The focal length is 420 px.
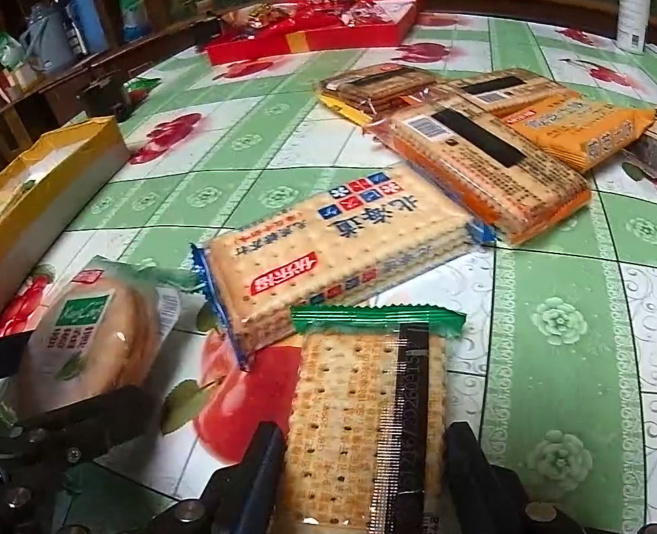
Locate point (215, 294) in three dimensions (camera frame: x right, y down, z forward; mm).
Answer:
(-44, 10, 158)

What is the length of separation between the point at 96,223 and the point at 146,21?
1.503 meters

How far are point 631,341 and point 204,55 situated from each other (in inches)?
26.96

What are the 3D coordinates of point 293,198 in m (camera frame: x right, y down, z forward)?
(-0.020, -0.039, 0.232)

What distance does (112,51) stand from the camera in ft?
4.365

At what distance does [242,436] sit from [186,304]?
0.076 m

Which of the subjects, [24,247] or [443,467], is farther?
[24,247]

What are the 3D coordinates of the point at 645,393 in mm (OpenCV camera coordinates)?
(116, 43, 114)

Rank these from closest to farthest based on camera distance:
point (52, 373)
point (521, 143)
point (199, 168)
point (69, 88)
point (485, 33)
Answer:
1. point (52, 373)
2. point (521, 143)
3. point (199, 168)
4. point (485, 33)
5. point (69, 88)

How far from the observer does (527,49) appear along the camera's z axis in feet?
1.327

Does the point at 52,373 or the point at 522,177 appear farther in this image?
the point at 522,177

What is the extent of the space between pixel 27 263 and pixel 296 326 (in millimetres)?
227

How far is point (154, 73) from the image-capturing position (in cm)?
57.8

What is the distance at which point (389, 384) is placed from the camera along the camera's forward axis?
11.8 cm

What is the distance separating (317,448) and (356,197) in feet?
0.380

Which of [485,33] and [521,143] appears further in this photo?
[485,33]

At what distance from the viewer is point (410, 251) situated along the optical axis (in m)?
0.163

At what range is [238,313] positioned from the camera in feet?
0.491

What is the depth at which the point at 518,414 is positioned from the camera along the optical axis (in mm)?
121

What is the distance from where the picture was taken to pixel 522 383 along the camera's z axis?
129 mm

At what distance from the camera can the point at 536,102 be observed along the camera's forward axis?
0.802 ft

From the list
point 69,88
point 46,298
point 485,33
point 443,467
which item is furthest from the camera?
point 69,88

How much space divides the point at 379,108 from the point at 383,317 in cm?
18.9
